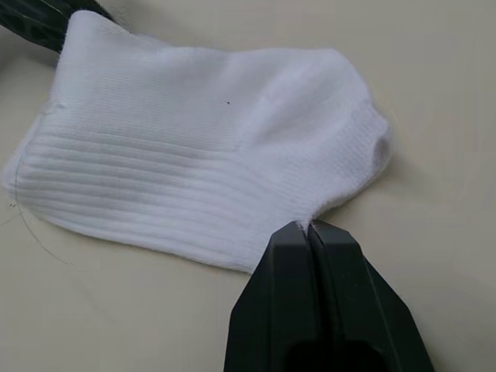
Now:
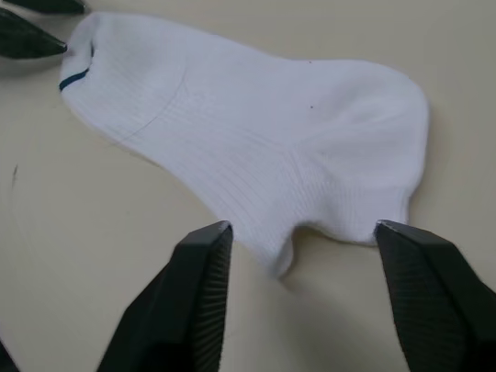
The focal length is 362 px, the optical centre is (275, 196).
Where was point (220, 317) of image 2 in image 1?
on the gripper
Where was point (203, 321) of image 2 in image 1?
on the gripper
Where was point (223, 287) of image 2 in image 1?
on the gripper
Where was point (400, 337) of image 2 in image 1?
on the gripper
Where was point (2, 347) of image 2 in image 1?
out of view
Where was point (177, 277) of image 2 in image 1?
on the gripper
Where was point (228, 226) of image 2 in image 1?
on the gripper
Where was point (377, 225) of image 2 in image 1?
on the gripper
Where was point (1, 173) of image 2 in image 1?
out of view
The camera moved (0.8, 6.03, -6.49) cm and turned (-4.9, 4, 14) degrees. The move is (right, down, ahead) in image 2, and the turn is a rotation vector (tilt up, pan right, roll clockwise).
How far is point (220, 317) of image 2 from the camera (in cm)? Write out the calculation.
Match in image 1: it moves with the camera, so can't triangulate
Estimated depth ≈ 7.5 cm
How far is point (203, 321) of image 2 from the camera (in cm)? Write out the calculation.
Match in image 1: it moves with the camera, so can't triangulate
Estimated depth ≈ 6.2 cm
